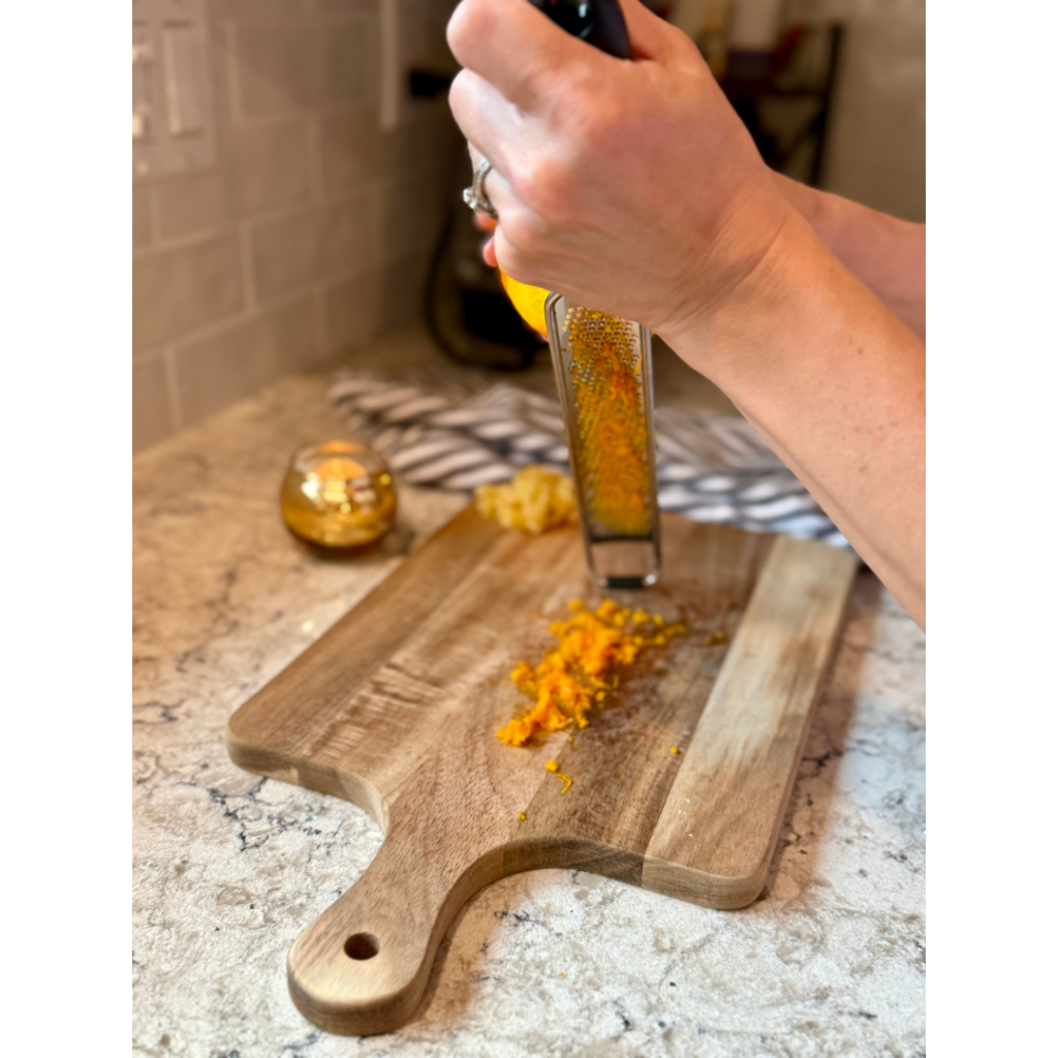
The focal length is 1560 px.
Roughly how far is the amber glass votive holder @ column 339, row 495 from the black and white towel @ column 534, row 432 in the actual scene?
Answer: 203 mm
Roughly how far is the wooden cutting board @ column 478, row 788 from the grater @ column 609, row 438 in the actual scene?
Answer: 219 mm
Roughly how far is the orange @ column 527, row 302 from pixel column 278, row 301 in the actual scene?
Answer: 544 mm
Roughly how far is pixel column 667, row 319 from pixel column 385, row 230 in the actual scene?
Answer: 797 mm
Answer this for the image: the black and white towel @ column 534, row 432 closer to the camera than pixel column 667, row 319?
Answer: no
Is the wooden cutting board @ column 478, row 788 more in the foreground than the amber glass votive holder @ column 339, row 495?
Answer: yes
